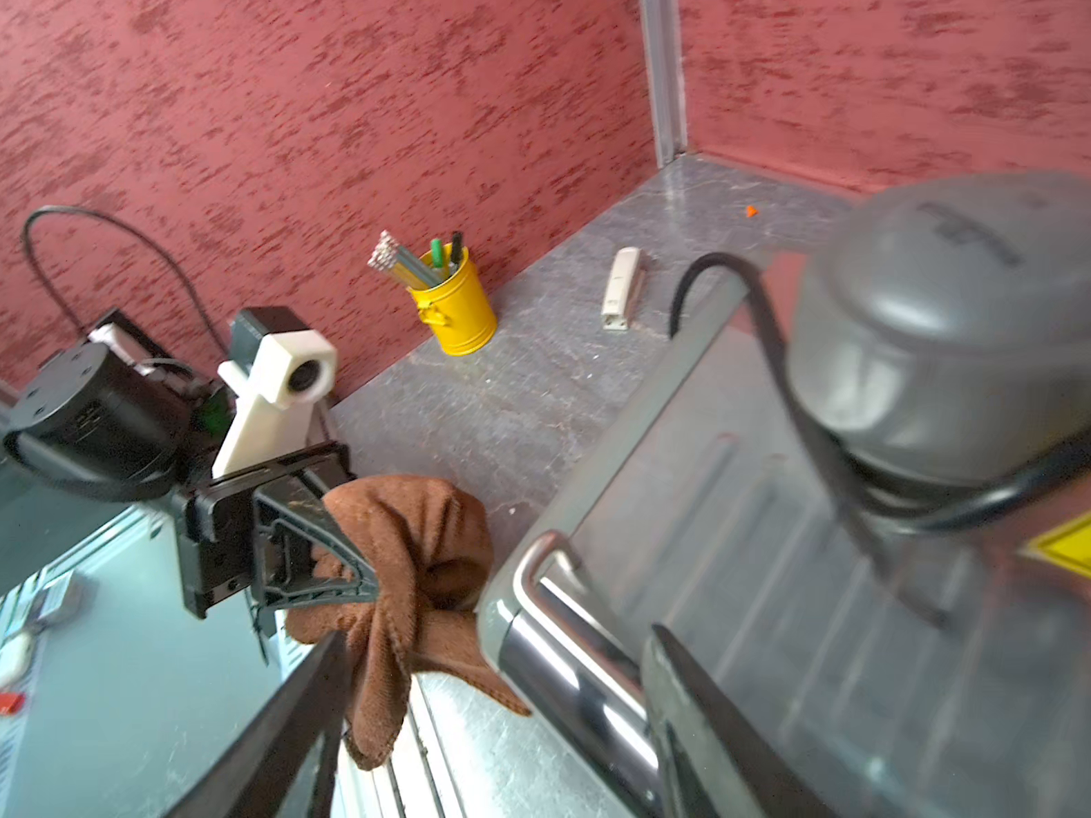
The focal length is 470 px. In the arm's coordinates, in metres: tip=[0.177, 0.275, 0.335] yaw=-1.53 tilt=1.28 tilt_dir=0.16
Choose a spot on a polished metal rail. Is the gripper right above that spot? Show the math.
Polished metal rail: at (573, 636)
Where the gripper would land: (552, 719)
Gap right in the image: about 0.011 m
Gap up in the image: about 0.015 m
Image right, in the arm's axes = (cos(yaw), sin(yaw)) = (cos(-1.53), sin(-1.53)) = (0.041, -0.999)
Image up, in the arm's axes = (-sin(yaw), cos(yaw)) = (0.999, 0.041)
Move = gap right * image right + gap up * image up = 0.011 * (0.041, -0.999) + 0.015 * (0.999, 0.041) = (0.015, -0.010) m
Goal = tip + move = (0.177, 0.275) + (0.015, -0.010) = (0.192, 0.265) m
Distance to move = sqrt(0.015^2 + (-0.010)^2) = 0.018 m
Lined up (within 0.02 m)? 0.018 < 0.02, so yes
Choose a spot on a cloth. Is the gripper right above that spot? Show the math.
Cloth: at (408, 564)
Where the gripper would land: (552, 719)
Gap right in the image: about -0.070 m
Gap up in the image: about 0.068 m
Image right, in the arm's axes = (cos(yaw), sin(yaw)) = (cos(-1.53), sin(-1.53)) = (0.041, -0.999)
Image up, in the arm's axes = (-sin(yaw), cos(yaw)) = (0.999, 0.041)
Move = gap right * image right + gap up * image up = -0.070 * (0.041, -0.999) + 0.068 * (0.999, 0.041) = (0.065, 0.073) m
Goal = tip + move = (0.177, 0.275) + (0.065, 0.073) = (0.242, 0.348) m
Distance to move = sqrt(0.065^2 + 0.073^2) = 0.098 m
Lined up (within 0.02 m)? 0.098 >= 0.02, so no
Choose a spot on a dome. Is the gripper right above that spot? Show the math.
Dome: at (982, 327)
Where the gripper would land: (552, 719)
Gap right in the image: about 0.116 m
Gap up in the image: about 0.053 m
Image right, in the arm's axes = (cos(yaw), sin(yaw)) = (cos(-1.53), sin(-1.53)) = (0.041, -0.999)
Image up, in the arm's axes = (-sin(yaw), cos(yaw)) = (0.999, 0.041)
Move = gap right * image right + gap up * image up = 0.116 * (0.041, -0.999) + 0.053 * (0.999, 0.041) = (0.058, -0.114) m
Goal = tip + move = (0.177, 0.275) + (0.058, -0.114) = (0.235, 0.161) m
Distance to move = sqrt(0.058^2 + (-0.114)^2) = 0.128 m
Lined up (within 0.02 m)? 0.128 >= 0.02, so no
